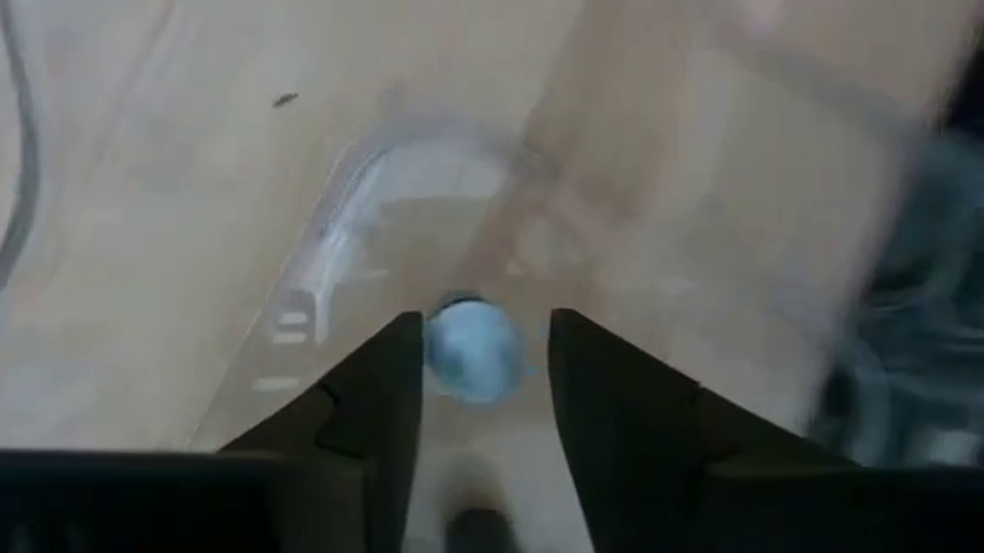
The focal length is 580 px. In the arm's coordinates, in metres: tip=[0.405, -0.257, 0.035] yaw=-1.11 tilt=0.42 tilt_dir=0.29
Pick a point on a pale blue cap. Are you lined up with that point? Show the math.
Pale blue cap: pixel (471, 349)
Spot straight below the gripper: (462, 333)
Error right in the image: about 0.001 m
Error up in the image: about -0.003 m
Image right, in the arm's axes = (cos(yaw), sin(yaw)) = (cos(-1.11), sin(-1.11)) = (0.445, -0.896)
Image up, in the arm's axes = (-sin(yaw), cos(yaw)) = (0.896, 0.445)
Move = error right * image right + error up * image up = 0.001 * (0.445, -0.896) + (-0.003) * (0.896, 0.445) = (-0.002, -0.002) m
Goal = tip + move = (0.405, -0.257) + (-0.002, -0.002) = (0.403, -0.259) m
Distance to move = sqrt((-0.002)^2 + (-0.002)^2) = 0.003 m
Lined up (within 0.02 m)? 0.003 < 0.02, so yes
